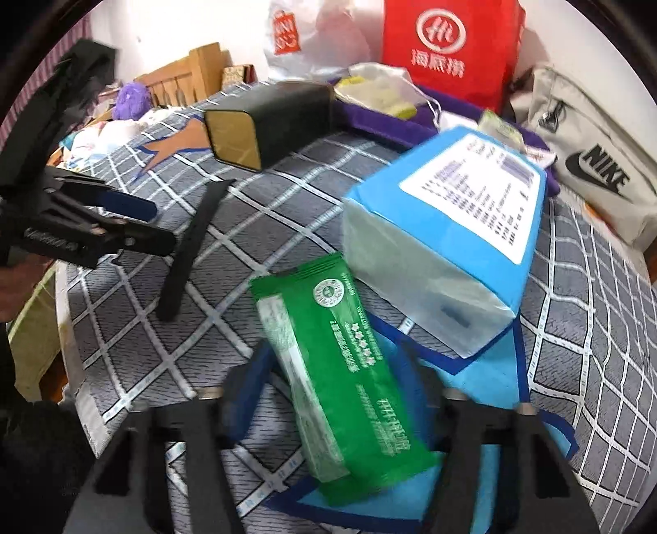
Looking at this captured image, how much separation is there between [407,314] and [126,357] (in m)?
0.170

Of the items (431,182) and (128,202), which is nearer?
(431,182)

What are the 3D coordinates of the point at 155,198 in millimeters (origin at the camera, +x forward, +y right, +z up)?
(195, -177, 80)

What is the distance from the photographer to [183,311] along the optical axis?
133mm

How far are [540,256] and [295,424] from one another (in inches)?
8.60

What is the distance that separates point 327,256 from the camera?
0.145m

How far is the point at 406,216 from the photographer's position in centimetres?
9.7

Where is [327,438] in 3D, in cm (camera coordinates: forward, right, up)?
(9.7, -0.3, -7.1)

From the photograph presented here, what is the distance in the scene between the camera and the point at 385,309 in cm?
13.4

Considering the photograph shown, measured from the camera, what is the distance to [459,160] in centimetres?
12.3

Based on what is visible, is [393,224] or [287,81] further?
[287,81]

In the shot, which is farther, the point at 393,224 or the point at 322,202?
the point at 322,202

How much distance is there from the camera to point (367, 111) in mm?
224

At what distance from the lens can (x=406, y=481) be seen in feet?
0.269

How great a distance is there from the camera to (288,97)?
0.604 ft

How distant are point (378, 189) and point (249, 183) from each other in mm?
138

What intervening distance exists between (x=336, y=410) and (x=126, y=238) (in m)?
0.148

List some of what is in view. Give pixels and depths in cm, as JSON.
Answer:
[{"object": "green soft packet", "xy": [340, 377], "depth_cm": 11.1}, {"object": "blue tissue pack", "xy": [447, 246], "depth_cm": 8.9}]
